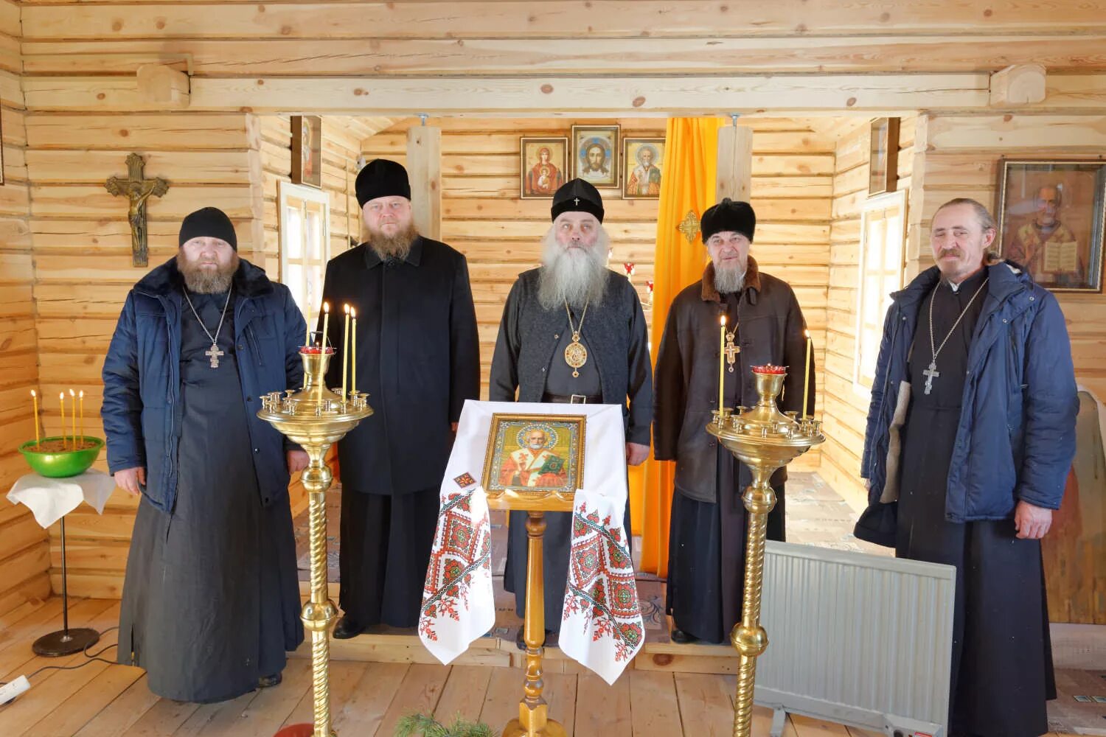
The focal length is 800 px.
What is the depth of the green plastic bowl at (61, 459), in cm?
353.7
